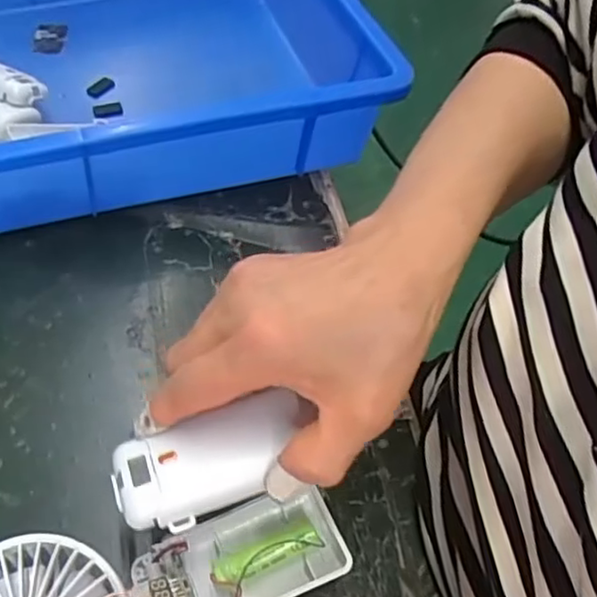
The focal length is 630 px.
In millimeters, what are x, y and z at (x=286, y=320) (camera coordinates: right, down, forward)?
(-6, 8, 233)

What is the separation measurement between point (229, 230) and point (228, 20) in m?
0.241

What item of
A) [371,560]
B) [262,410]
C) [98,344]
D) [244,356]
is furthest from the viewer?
[98,344]

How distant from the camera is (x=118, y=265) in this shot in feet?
1.326

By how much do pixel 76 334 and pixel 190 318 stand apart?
0.235 feet

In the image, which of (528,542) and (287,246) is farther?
(287,246)

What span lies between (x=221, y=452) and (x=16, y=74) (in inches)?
13.43

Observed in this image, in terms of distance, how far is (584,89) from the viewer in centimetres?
33.0

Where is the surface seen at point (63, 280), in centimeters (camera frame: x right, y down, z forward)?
(-15.3, -1.2, 39.1)

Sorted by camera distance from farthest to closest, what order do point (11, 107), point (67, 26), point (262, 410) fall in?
1. point (67, 26)
2. point (11, 107)
3. point (262, 410)

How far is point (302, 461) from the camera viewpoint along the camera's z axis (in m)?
0.243

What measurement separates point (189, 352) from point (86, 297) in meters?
0.161

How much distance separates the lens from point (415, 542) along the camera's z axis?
0.329m

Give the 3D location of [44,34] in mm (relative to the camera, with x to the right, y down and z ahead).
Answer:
(-221, -229, 532)

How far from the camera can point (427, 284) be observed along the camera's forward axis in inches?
9.86

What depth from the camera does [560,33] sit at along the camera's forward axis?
35.0 centimetres

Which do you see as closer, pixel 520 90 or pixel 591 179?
pixel 591 179

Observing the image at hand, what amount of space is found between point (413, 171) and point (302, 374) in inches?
4.60

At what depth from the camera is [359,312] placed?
0.781 feet

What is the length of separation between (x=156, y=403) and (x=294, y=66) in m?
0.398

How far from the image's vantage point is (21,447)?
0.320m

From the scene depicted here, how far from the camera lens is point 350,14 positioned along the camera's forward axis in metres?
0.465
